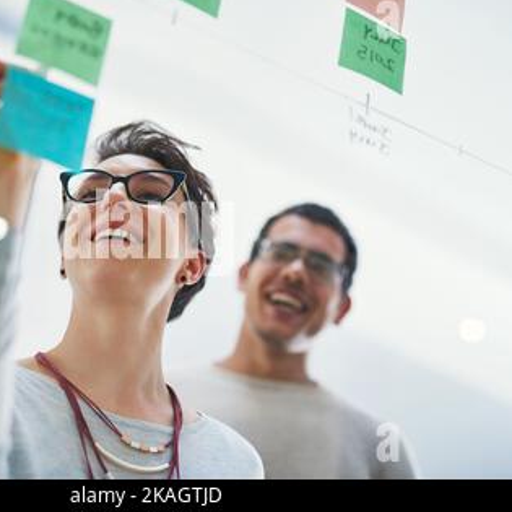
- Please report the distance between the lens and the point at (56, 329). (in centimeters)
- 94.8 centimeters
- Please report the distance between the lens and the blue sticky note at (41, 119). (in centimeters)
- 94.5 centimeters
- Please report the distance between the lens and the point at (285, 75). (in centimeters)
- 109.5 centimeters
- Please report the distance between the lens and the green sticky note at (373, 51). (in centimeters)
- 115.9 centimeters
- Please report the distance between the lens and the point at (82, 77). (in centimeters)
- 97.8 centimeters
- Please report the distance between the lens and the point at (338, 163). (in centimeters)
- 109.8 centimeters
